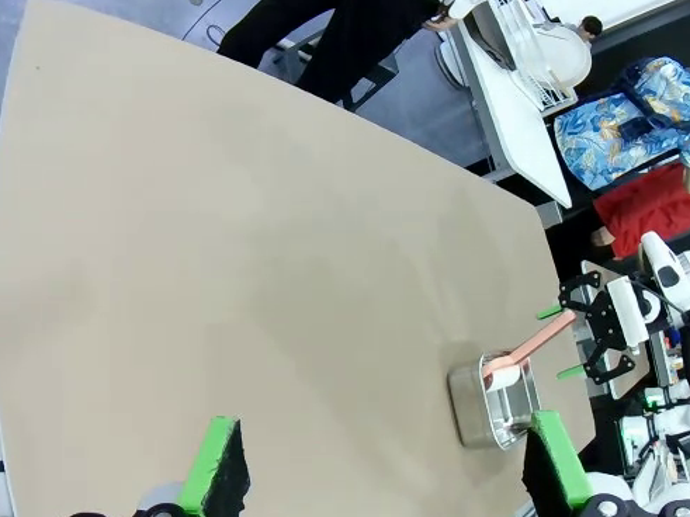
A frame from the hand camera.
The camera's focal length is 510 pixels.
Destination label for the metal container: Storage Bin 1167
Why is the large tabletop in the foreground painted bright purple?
The large tabletop is not purple; it is beige.
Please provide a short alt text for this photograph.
A robot workspace with a mostly empty beige tabletop, on which a metal container holds an object with a pink handle.
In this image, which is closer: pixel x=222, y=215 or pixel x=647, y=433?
pixel x=222, y=215
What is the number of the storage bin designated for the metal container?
Storage Bin 1167
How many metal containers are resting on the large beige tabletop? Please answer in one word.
One
